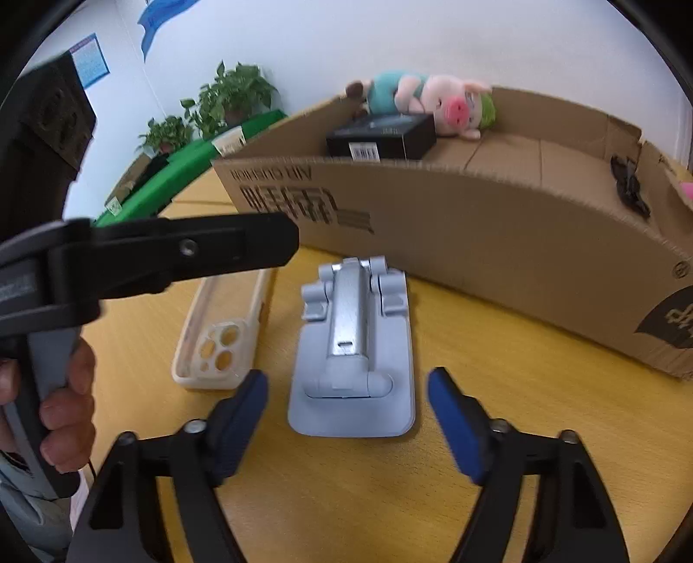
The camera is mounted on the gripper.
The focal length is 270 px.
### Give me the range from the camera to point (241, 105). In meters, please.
0.90 m.

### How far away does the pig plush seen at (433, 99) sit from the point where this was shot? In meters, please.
0.26 m.

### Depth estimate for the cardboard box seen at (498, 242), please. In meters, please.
0.11 m.

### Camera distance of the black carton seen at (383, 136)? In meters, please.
0.23 m.

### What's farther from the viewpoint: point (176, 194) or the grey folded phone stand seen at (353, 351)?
Point (176, 194).

